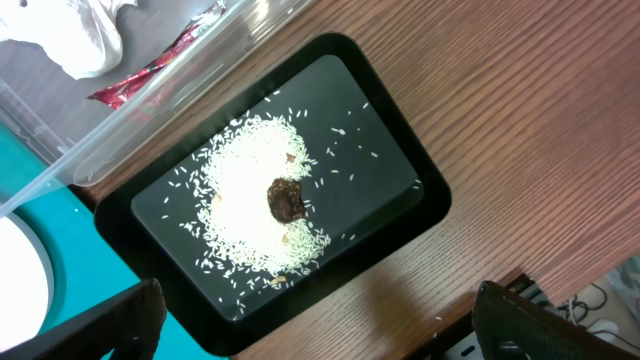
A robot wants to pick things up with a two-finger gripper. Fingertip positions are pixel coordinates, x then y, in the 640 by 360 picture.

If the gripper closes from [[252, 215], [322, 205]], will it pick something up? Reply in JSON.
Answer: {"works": true}

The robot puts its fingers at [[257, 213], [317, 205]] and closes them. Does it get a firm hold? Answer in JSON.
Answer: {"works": true}

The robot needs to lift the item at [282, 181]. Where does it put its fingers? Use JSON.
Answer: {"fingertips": [[257, 209], [313, 196]]}

